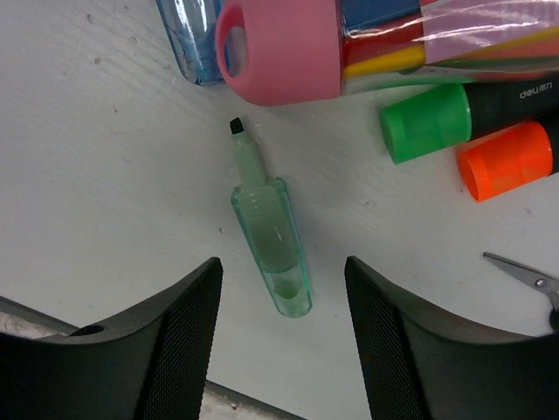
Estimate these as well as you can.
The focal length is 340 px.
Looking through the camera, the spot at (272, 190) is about 0.163 meters away.
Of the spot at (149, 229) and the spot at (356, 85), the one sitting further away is the spot at (149, 229).
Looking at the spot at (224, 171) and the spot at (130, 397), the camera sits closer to the spot at (130, 397).
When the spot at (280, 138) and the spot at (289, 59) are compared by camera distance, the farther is the spot at (280, 138).
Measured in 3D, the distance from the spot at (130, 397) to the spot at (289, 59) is 0.098 meters.
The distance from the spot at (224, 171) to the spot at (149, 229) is 0.054 meters.
